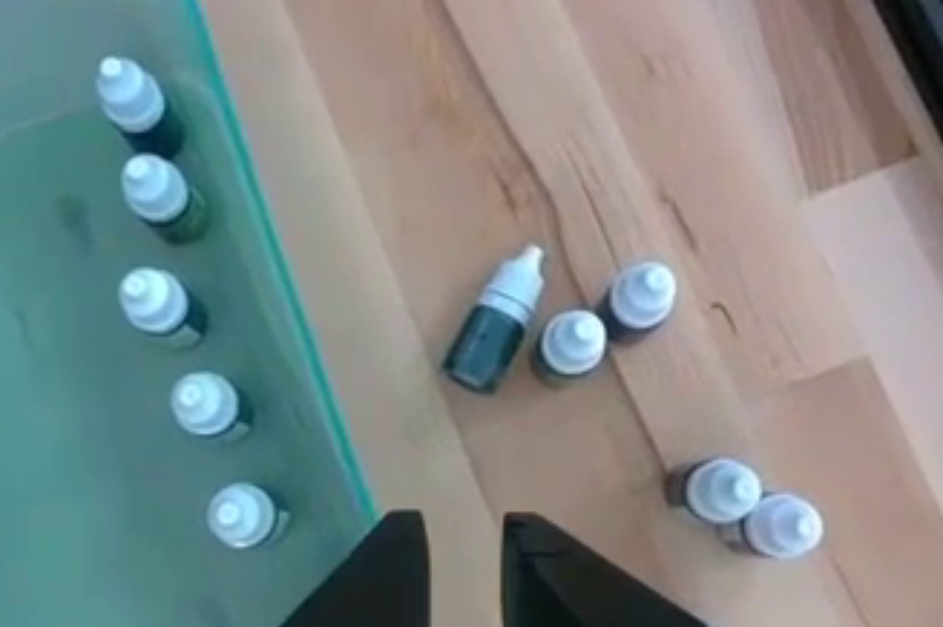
To slide the small white-capped bottle at (162,309) toward the centre of the photo, which side of it should I push, left or right?
(a) left
(b) right
Answer: a
Which of the cap at (130,96) or the small white-capped bottle at (162,309) survives longer if the picture is cropped downward from its top?
(a) the small white-capped bottle
(b) the cap
Answer: a
Calling sorted(objects, key=lambda o: o.y) on pixel coordinates with y pointing down, which is last, the small white-capped bottle at (162,309) or the cap at (130,96)?
(a) the cap
(b) the small white-capped bottle
Answer: b
On which side of the small white-capped bottle at (162,309), left or right as the camera sees it, should a brace go so it doesn't tip when the gripper pulls it sideways?
(a) left
(b) right
Answer: b
